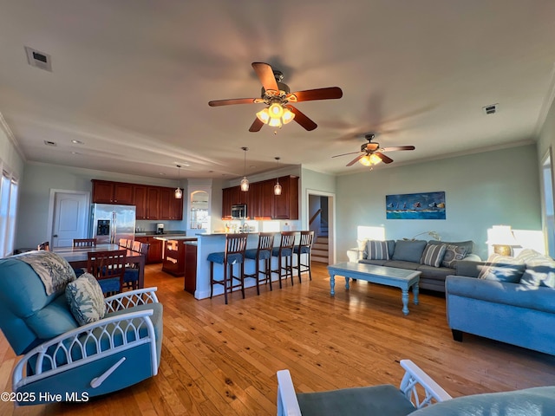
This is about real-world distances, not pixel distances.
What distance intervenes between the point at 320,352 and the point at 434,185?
4.24m

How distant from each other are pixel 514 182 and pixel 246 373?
5112mm

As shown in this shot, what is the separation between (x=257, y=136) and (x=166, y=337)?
9.70 feet

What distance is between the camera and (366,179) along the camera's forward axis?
5871 mm

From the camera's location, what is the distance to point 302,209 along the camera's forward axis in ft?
17.8

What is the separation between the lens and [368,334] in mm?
2645

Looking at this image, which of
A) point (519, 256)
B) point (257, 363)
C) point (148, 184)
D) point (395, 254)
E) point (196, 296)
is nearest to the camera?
point (257, 363)

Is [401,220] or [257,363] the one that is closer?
[257,363]

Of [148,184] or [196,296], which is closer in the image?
[196,296]

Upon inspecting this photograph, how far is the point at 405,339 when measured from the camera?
2521 millimetres

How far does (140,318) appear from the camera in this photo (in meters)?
1.86

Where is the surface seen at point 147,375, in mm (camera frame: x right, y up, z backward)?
(-976, -1263, -1742)

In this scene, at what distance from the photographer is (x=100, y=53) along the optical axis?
1853mm

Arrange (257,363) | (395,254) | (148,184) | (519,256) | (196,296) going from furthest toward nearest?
1. (148,184)
2. (395,254)
3. (196,296)
4. (519,256)
5. (257,363)

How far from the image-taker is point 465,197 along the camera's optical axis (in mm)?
4453

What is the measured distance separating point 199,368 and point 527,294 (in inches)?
118

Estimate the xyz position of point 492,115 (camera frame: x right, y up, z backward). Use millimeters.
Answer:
(2733, 1171, -2936)

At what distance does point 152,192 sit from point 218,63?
6.04 metres

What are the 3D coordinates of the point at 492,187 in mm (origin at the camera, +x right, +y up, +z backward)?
(3872, 368, -4176)

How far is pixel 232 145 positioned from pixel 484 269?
391 centimetres

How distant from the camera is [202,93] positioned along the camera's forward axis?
2422mm

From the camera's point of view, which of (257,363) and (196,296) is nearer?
(257,363)

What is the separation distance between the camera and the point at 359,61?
1.95 m
